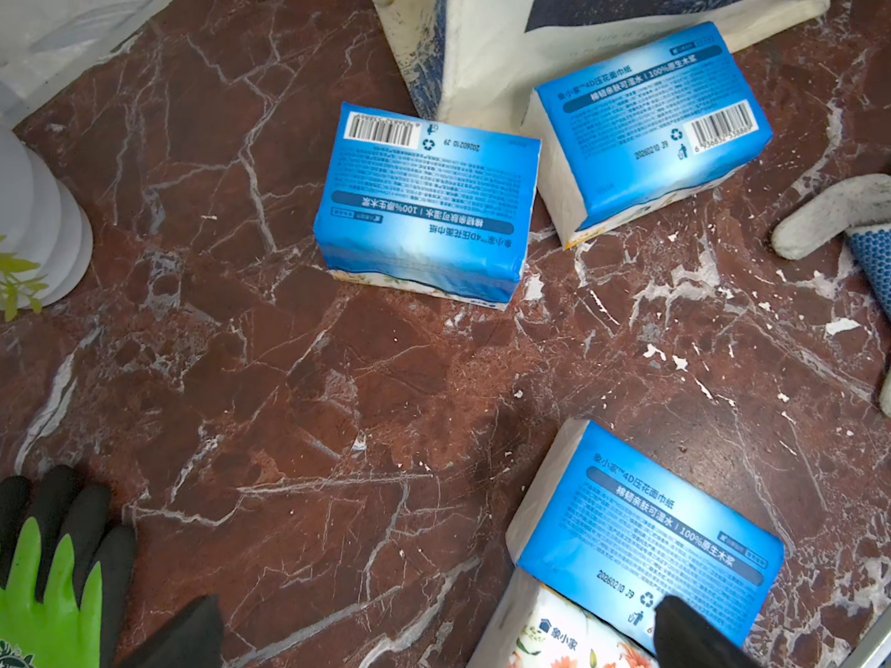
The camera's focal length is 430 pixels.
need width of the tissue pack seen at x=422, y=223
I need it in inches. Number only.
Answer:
5
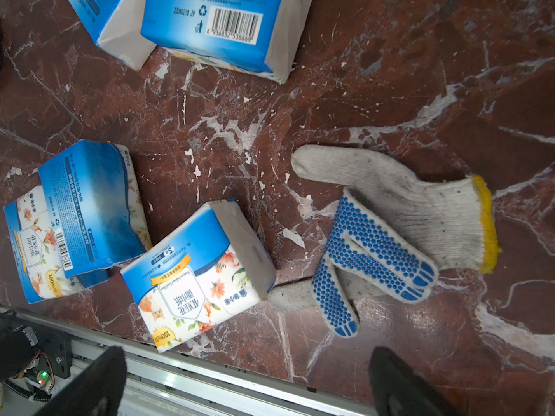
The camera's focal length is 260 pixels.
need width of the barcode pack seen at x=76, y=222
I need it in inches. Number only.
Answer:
7
